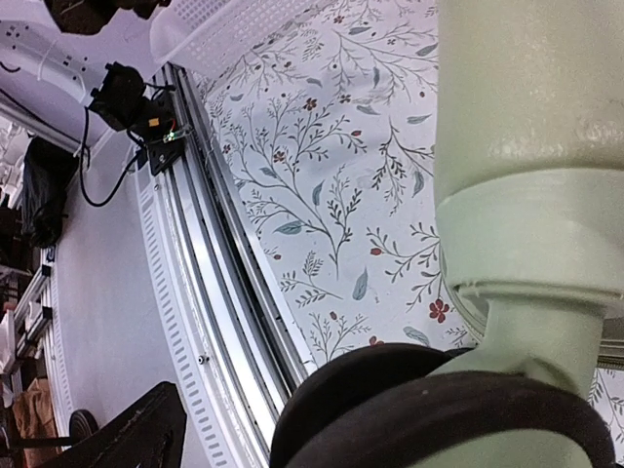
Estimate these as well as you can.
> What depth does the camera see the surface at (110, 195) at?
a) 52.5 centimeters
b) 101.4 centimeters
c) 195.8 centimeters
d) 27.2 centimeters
a)
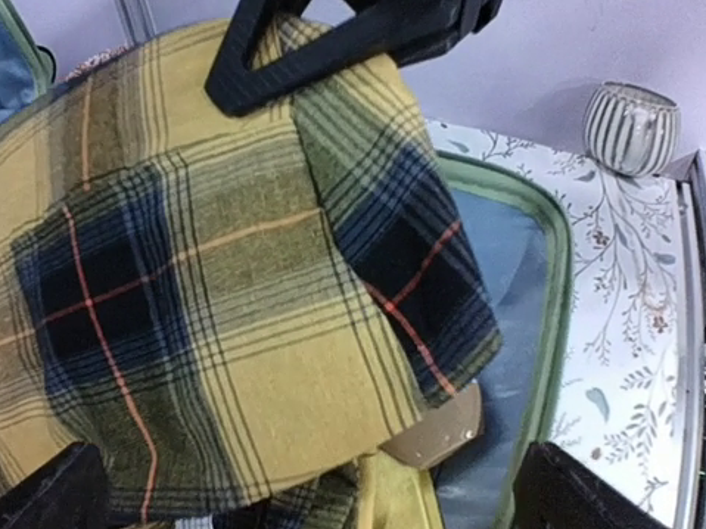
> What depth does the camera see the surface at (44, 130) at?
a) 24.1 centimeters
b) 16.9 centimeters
b)
